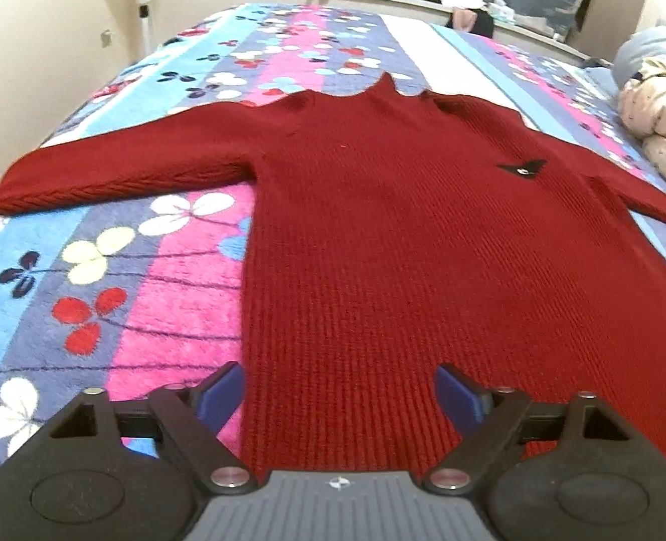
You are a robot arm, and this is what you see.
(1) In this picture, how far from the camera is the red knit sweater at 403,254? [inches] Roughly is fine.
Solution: ~11 in
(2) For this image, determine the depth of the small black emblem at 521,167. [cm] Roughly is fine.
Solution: ~43 cm
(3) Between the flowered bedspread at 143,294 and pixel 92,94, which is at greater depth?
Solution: pixel 92,94
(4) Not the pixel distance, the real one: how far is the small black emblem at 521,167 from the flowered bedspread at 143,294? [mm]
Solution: ~448 mm
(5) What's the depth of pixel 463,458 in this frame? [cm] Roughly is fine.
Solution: ~6 cm
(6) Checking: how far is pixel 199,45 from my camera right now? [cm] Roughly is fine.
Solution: ~70 cm
